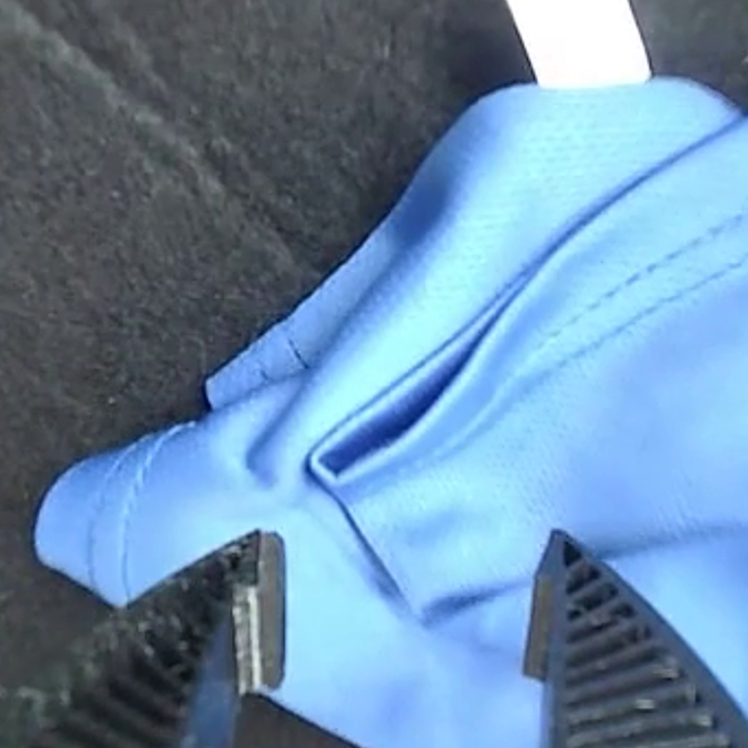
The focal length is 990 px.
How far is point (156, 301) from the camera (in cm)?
16.5
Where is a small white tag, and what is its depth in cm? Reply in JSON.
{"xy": [578, 9], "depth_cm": 14.8}
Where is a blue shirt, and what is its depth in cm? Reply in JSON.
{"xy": [674, 400], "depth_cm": 13.1}
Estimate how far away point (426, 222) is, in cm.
13.9
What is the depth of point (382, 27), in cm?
15.0
